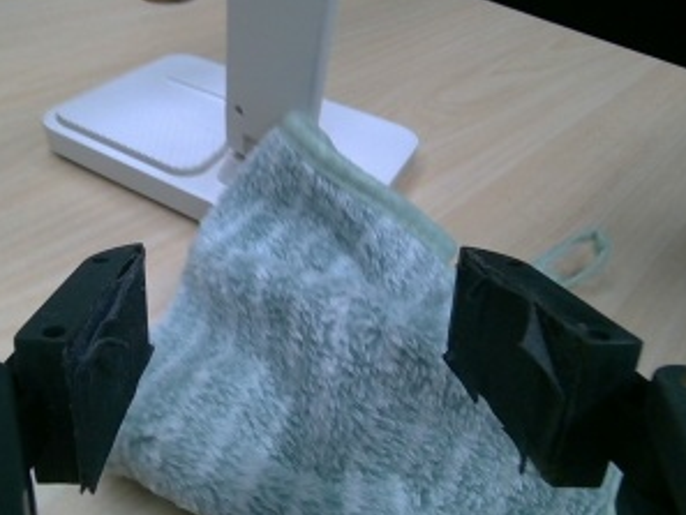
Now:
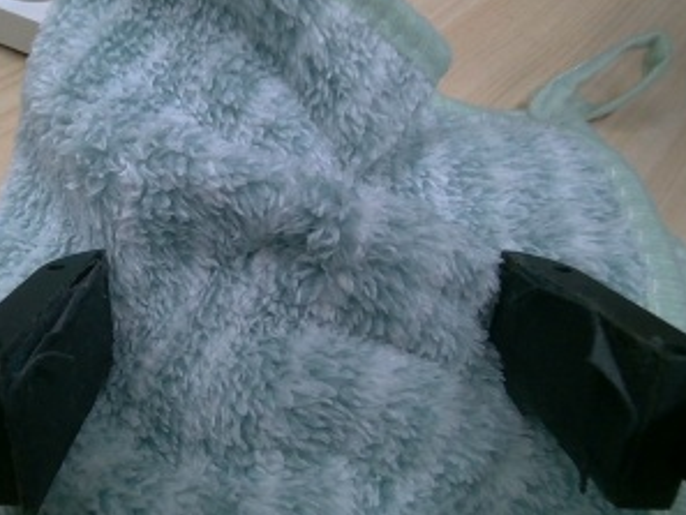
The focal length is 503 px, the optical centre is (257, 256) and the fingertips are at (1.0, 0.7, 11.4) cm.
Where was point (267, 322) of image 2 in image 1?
[351, 383]
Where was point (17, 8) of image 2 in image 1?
[169, 179]
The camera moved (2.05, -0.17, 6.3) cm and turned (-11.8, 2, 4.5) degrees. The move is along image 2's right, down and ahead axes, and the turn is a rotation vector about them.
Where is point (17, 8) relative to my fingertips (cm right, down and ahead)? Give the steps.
Match in image 1: (169, 179)
Lens distortion: small
With the camera's turn undone = (169, 179) rotated by (11.8, -2, -4.5) degrees = (135, 76)
Disparity in x = 135 - 17 = 118 px
Pixels from centre = 135 - 257 = -122 px
Depth = (focal length * move right - pixels from centre * move ahead) / disparity = (503 * 2.05 - (-122) * 6.3) / 118 = (1031.15 - (-768.6)) / 118 = 1799.75 / 118 = 15.3 cm
Right of the camera ~ -7.4 cm
Down from the camera ~ -7.7 cm
From the fingertips = (right, down, depth) - fingertips = (-7.4, -7.7, 15.3) - (1.0, 0.7, 11.4) = (-8.4, -8.4, 3.9) cm
Between the fingers? no
